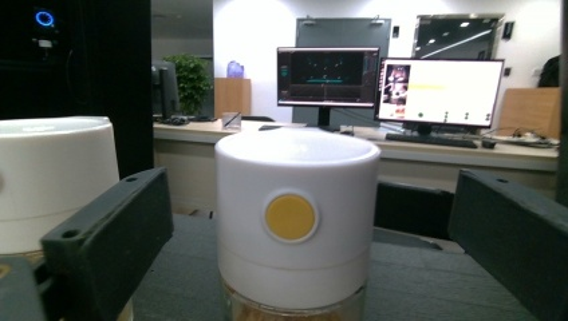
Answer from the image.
Is distance camera to the tall jar at column 54, row 174 smaller than 0.057 metres?

nope

What's the camera's distance to the point at column 114, row 22?

1.28 metres

Depth reading at the point at column 280, row 22?

4.33 metres

I'd like to know the distance between the tall jar at column 54, row 174 and the point at column 47, row 51.

1.58 metres

Depth to the point at column 125, row 68, please.

1.31 metres

What's the z-distance of the point at column 205, row 117 from the camera?

2.11 metres

